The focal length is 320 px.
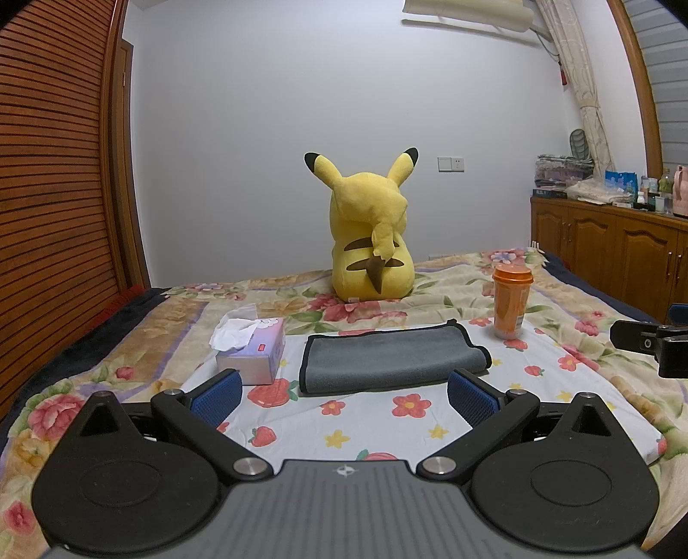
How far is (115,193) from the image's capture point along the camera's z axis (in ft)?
2.495

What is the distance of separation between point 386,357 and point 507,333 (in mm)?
250

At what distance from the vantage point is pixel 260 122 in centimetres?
158.5

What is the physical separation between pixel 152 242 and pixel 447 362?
1942 mm

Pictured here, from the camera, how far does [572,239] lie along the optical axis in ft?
4.814

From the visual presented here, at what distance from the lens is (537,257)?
106.6 centimetres

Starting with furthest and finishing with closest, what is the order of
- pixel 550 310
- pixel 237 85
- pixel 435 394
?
1. pixel 237 85
2. pixel 550 310
3. pixel 435 394

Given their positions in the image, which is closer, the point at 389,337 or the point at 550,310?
the point at 389,337

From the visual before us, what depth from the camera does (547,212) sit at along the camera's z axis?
1.674 meters

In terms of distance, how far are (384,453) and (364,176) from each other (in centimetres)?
72.2

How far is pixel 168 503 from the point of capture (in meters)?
0.043

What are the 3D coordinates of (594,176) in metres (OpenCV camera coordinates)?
(1.516, -0.750, 1.425)

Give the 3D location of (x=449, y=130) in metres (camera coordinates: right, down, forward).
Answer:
(0.611, -1.011, 1.671)

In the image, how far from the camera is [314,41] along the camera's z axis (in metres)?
1.439

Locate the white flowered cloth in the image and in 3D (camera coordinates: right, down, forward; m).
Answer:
[378, 426], at (0.038, 0.162, 0.382)

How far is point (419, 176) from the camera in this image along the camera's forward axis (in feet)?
5.778

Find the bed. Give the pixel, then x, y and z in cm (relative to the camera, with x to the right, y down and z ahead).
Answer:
(571, 297), at (65.0, -0.2, 76.6)

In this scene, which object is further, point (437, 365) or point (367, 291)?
point (367, 291)

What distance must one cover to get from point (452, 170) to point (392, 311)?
1.362m
